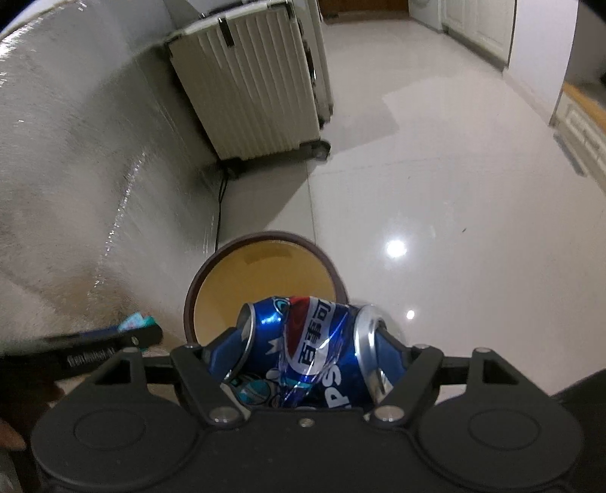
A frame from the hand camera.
Q: Compared with the surface at (280, 319), is the surface at (148, 314) closer to the camera? Write 1 for yes and 0 for no.
A: 0
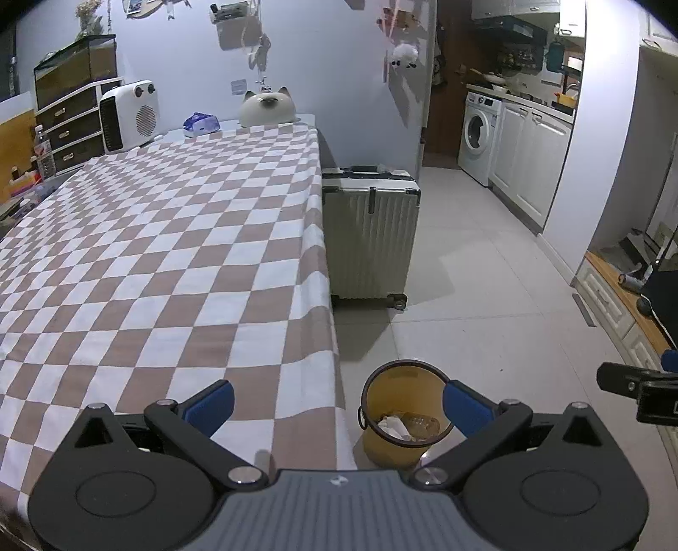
Q: Compared with the surface at (298, 153), is the surface at (337, 153) closer to the camera? Write 1 for yes and 0 for no.
A: 0
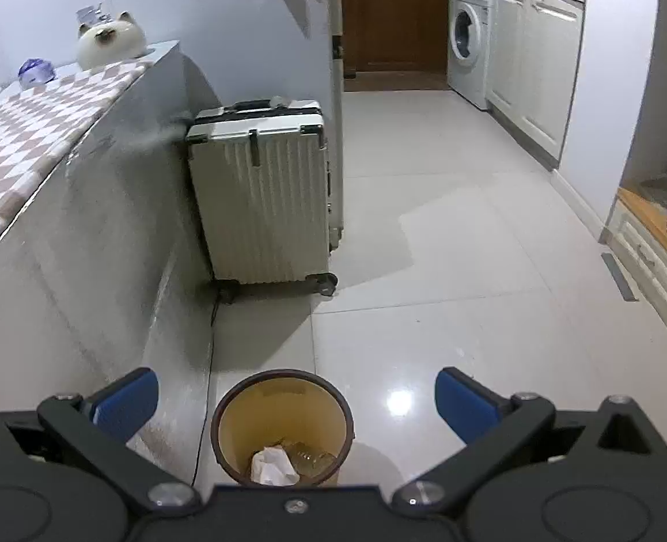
Q: Compared with the surface at (442, 476), is the surface at (406, 141) closer to the camera? Write 1 for yes and 0 for no.
A: 0
